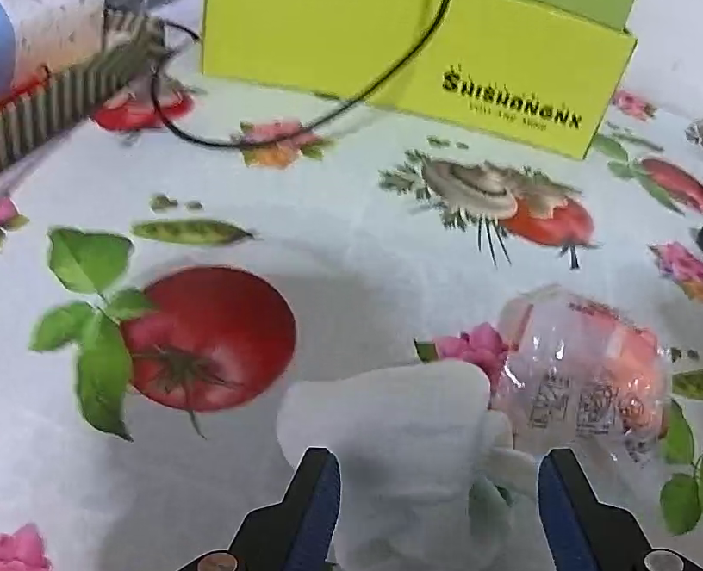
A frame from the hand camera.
Of the plastic packet at pixel column 581, row 375 and the cloth at pixel column 411, row 482, which is a longer way from the camera? The plastic packet.
Measure the cloth at pixel column 411, row 482 to the plastic packet at pixel column 581, row 375, straight line. Measure in millimetres. 84 millimeters.
How far is point column 669, row 541 from where the picture was taken (millimetres)? 147 millimeters.
Tell me the distance from the camera to point column 137, row 270. Measure in millimetres. 206 millimeters.
Need the closer of point column 290, row 16 and point column 507, row 266 to the camera. Point column 507, row 266.
Say how far point column 669, row 541 is from point column 290, row 16. Measure in millimetres. 334 millimeters.
Quick one: depth of point column 58, row 174 (millimetres)? 244 millimeters.
